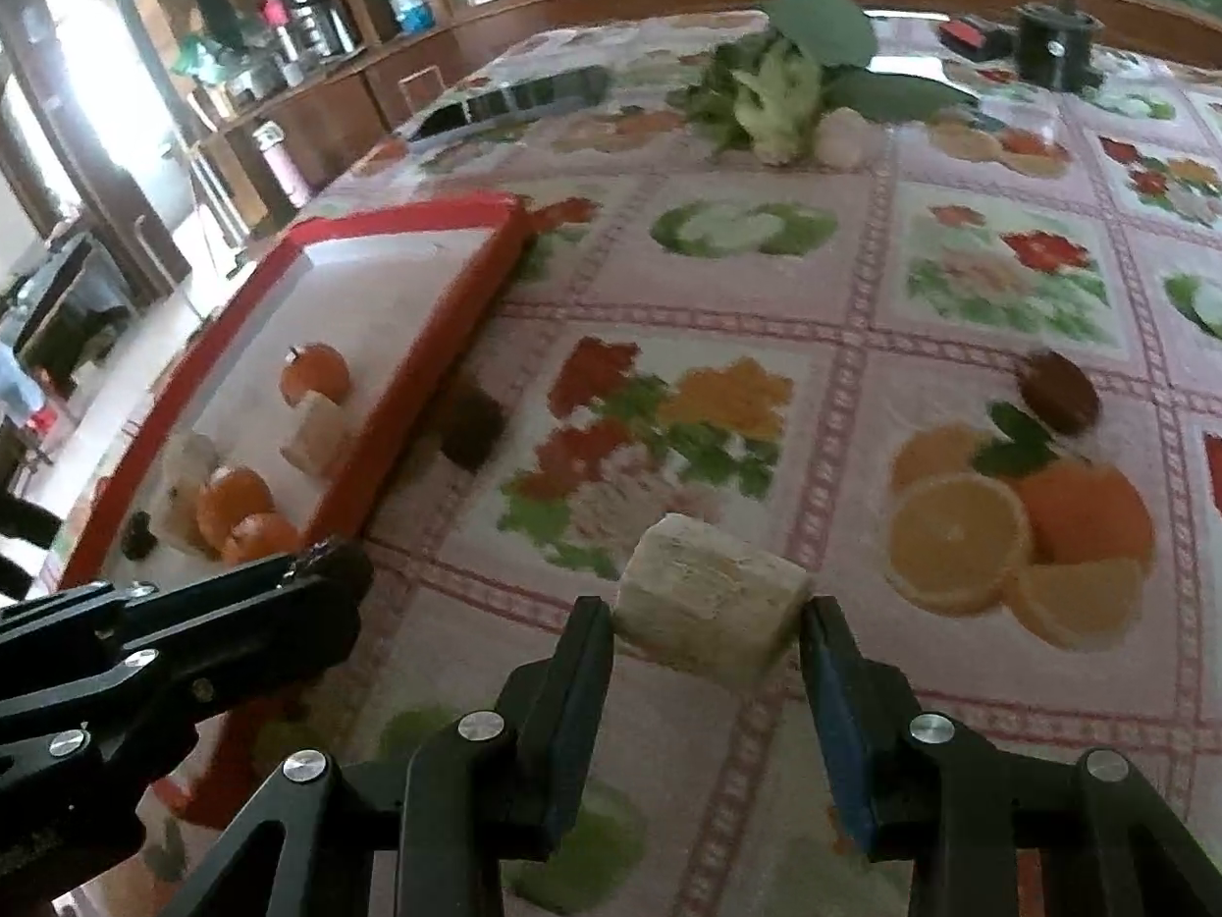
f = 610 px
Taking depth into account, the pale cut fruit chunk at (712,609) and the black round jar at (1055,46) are 18 inches apart.
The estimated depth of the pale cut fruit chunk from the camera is 4 inches.
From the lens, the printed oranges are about 6 inches away.
